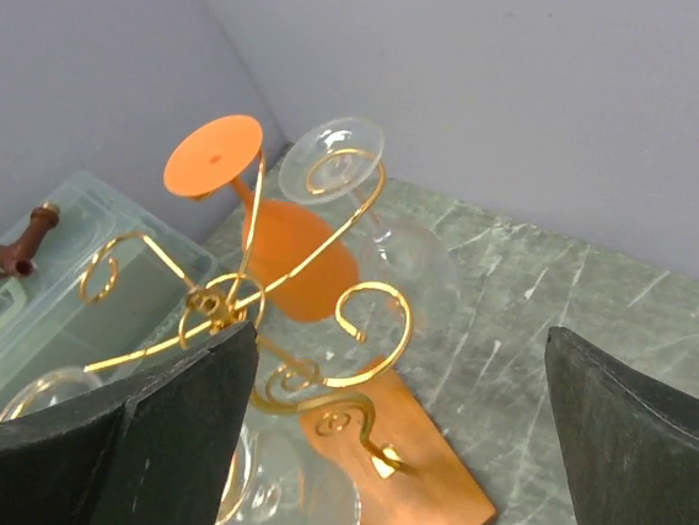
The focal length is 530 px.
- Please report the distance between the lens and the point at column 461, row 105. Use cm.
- Roughly 57.7 centimetres
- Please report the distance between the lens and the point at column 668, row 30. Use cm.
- Roughly 35.7 centimetres
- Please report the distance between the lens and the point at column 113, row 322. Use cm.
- Roughly 61.0 centimetres
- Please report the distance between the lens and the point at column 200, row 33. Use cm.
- Roughly 79.0 centimetres
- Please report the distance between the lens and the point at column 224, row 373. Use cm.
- Roughly 13.1 centimetres
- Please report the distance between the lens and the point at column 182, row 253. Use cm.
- Roughly 64.3 centimetres
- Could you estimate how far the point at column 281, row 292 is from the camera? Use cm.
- Roughly 45.1 centimetres
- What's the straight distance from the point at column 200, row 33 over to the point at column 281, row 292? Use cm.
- Roughly 51.0 centimetres
